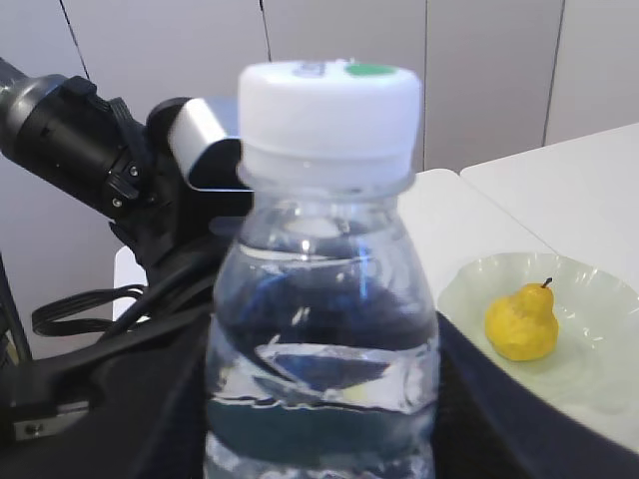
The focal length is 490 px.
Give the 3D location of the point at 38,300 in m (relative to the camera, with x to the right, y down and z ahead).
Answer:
(-0.683, 0.194, 1.192)

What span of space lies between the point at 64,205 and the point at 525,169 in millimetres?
977

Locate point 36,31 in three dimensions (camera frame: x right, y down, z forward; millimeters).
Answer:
(-536, -356, 929)

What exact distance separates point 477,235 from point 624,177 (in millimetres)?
333

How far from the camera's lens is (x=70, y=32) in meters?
0.94

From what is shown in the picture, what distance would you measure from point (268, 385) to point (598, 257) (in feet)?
2.39

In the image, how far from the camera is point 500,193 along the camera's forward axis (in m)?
0.88

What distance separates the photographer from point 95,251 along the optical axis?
1.18 meters

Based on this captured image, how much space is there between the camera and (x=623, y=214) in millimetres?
790

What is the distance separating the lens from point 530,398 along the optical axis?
0.261 ft

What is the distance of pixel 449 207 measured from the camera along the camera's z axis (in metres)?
0.85

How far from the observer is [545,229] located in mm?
775

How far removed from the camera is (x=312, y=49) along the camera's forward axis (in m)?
1.11

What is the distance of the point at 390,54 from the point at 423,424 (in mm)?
1275

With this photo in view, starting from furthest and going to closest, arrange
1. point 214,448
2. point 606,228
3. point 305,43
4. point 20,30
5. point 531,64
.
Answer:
point 531,64 > point 305,43 > point 20,30 > point 606,228 > point 214,448

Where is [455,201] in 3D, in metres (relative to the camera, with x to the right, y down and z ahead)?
(0.237, -0.035, 0.867)

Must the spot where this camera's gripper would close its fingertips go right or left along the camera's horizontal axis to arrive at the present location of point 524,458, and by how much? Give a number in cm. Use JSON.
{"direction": "right", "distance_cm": 2.7}

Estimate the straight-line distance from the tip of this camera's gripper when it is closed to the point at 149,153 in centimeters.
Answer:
20.8

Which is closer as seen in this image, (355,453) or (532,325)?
(355,453)

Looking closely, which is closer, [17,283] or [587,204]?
[587,204]

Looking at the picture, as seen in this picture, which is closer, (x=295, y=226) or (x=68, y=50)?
(x=295, y=226)

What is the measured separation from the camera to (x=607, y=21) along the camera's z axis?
50.31 inches

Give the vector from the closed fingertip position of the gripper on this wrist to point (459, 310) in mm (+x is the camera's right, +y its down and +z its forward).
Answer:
(165, 82, 463)

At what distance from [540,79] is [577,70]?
109 millimetres

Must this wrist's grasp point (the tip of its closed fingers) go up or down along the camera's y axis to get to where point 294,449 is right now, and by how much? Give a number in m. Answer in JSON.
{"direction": "down", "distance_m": 0.021}

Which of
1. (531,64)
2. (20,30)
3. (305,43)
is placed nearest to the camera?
(20,30)

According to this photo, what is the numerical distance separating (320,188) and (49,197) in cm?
114.0
